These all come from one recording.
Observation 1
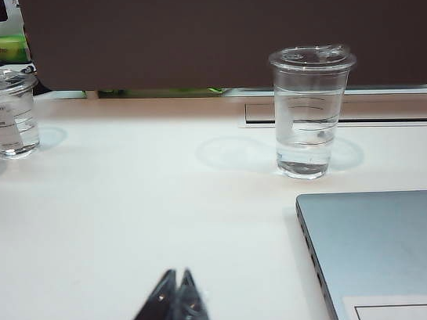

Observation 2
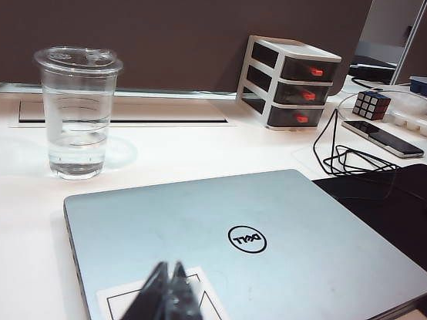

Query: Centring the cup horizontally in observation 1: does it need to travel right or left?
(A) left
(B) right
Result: A
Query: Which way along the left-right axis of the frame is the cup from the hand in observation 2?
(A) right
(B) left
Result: B
